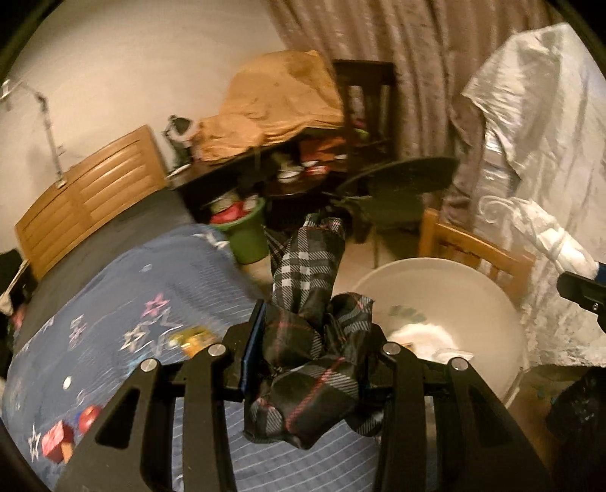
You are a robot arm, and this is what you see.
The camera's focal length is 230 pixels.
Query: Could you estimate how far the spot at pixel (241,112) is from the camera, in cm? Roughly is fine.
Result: Close to 130 cm.
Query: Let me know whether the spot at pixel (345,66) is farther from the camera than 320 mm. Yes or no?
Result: Yes
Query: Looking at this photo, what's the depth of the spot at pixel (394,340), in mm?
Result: It's 412 mm away.
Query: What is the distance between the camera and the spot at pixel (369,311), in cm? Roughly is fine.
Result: The camera is 10 cm from the spot at pixel (369,311).
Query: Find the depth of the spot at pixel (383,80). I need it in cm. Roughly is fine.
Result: 85 cm from the camera.
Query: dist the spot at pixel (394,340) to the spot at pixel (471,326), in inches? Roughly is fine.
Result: approx 6 in
